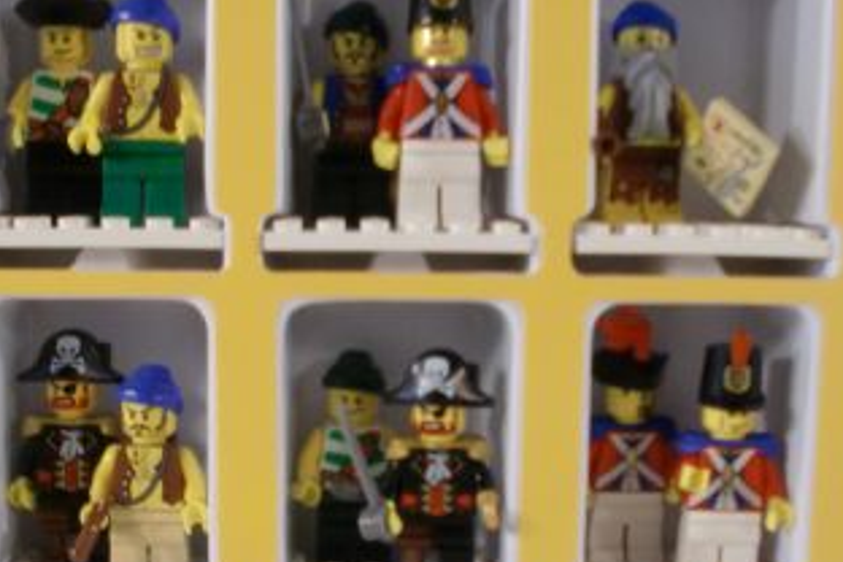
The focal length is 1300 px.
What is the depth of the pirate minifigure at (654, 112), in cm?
25.1
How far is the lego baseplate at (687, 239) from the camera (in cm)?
25.2
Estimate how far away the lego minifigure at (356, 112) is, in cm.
25.6
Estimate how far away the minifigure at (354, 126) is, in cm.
25.6
